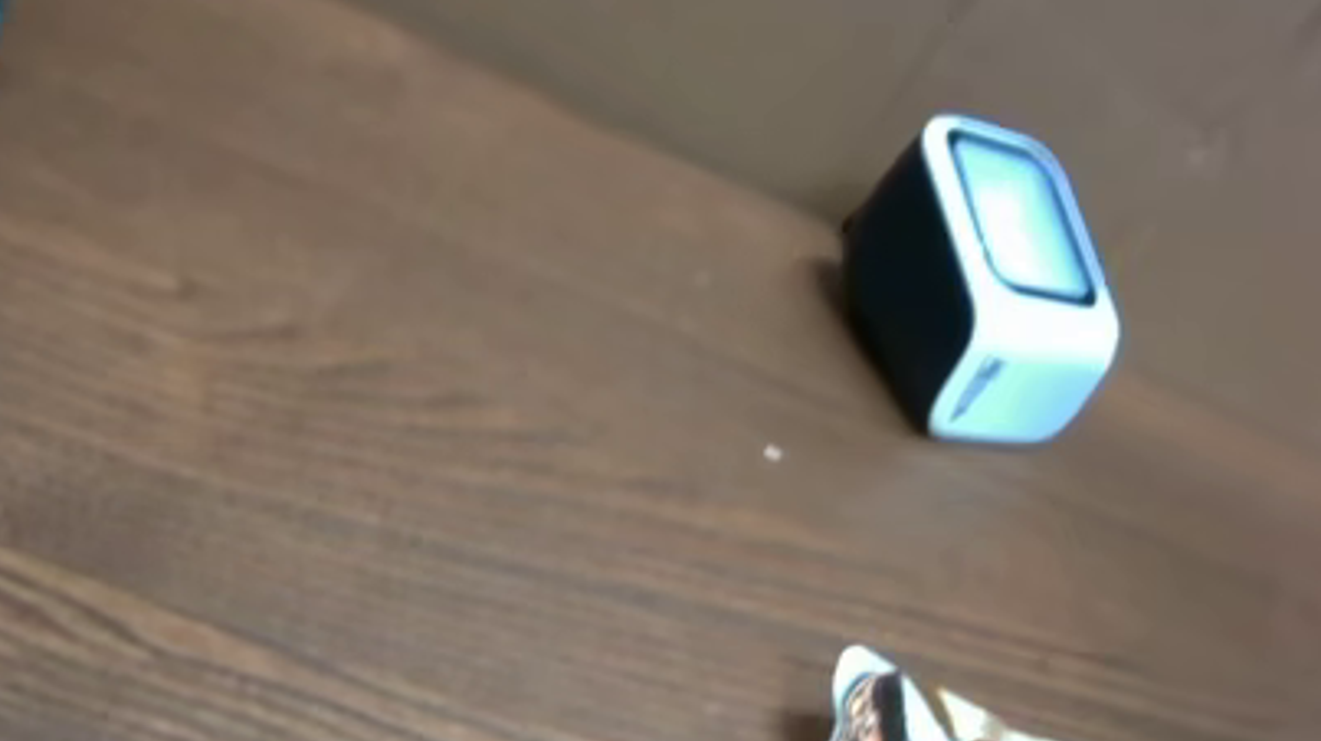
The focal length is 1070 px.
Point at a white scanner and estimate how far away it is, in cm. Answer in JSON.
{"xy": [985, 283], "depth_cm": 42.3}
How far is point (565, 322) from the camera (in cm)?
40.7
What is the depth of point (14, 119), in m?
0.356
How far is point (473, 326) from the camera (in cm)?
38.2
